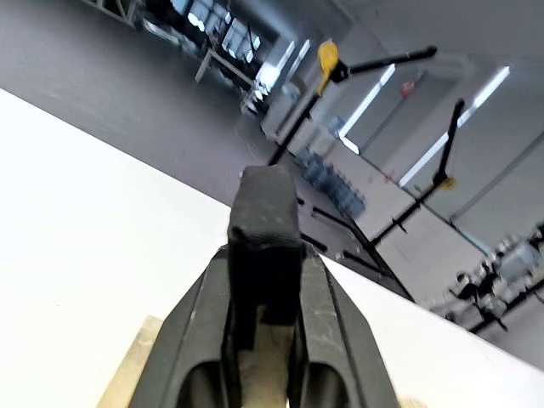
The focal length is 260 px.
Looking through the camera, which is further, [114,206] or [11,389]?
[114,206]

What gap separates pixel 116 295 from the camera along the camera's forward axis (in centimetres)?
22.9

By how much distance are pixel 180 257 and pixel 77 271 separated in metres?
0.10

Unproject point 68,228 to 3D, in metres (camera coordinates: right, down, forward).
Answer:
(-0.197, 0.005, 0.251)

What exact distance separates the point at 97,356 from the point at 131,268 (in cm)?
9.1

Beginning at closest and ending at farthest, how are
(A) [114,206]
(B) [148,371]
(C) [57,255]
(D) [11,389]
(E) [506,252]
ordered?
1. (B) [148,371]
2. (D) [11,389]
3. (C) [57,255]
4. (A) [114,206]
5. (E) [506,252]

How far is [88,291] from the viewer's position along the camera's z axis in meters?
0.22

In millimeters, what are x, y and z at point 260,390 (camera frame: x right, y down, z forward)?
(-3, 46, 70)

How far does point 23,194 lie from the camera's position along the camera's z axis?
248mm

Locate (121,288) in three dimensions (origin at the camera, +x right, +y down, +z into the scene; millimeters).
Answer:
(-137, 60, 237)

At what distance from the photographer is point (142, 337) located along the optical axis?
20.3 cm

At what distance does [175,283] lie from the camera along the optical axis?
0.28 meters

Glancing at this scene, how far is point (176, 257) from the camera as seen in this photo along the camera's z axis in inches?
12.03

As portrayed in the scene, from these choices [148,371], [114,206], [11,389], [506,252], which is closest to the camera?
[148,371]

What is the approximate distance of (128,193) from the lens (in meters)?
0.34

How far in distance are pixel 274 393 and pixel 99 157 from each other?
15.79 inches

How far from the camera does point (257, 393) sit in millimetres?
70

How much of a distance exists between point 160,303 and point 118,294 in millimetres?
37

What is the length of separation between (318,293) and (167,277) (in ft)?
0.81

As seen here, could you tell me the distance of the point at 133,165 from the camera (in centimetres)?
39.8

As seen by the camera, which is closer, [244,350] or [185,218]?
[244,350]

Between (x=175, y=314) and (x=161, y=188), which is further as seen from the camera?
(x=161, y=188)

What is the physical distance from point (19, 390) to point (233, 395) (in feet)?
0.56
